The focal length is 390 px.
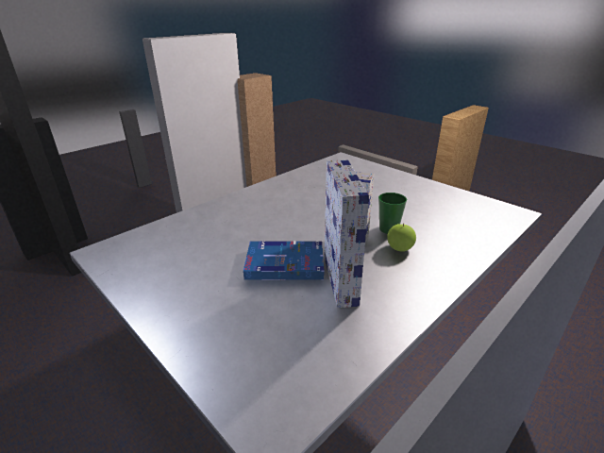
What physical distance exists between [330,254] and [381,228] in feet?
0.969

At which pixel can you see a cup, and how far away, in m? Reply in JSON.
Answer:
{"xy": [391, 210], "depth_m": 1.106}

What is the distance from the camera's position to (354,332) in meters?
0.813

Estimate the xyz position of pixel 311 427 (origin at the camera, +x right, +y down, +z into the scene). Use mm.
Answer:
(16, 330, 634)

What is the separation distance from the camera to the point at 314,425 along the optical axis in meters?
0.636

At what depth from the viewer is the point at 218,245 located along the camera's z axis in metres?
1.109

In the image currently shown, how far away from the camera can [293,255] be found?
1.015 m

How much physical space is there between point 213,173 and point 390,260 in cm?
148.0

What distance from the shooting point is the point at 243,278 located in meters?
0.970

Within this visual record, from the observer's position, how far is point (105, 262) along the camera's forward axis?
3.416 feet

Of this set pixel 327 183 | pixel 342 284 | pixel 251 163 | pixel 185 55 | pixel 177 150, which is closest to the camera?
pixel 342 284

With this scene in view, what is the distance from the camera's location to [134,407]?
1680 mm

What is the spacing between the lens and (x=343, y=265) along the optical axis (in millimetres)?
819

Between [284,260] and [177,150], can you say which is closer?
[284,260]

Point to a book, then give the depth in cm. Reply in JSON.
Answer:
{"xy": [284, 260], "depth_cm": 99.3}

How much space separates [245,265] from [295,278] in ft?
0.430

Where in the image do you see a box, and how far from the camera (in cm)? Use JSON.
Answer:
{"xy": [344, 231], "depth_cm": 77.7}

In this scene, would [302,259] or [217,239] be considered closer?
[302,259]

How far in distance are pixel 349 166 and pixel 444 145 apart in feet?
6.570

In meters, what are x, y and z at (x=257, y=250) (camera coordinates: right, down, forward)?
(-0.120, 0.065, 1.036)
